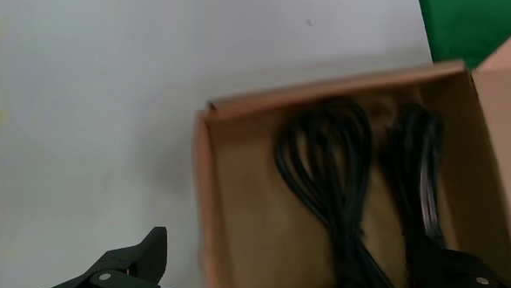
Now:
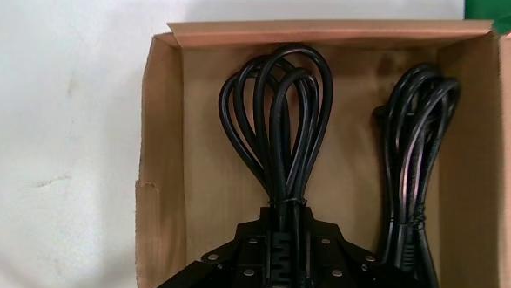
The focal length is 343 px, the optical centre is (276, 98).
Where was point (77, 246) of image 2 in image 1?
out of view
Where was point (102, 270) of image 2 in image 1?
out of view
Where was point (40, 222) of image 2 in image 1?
out of view
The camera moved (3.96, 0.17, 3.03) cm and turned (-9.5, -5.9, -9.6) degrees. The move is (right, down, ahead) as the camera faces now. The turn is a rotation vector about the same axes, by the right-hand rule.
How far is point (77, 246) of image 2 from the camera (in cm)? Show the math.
Match in image 1: out of view, so can't triangulate
Estimated depth ≈ 20.9 cm
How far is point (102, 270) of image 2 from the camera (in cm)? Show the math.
Match in image 1: out of view, so can't triangulate
Estimated depth ≈ 21.1 cm
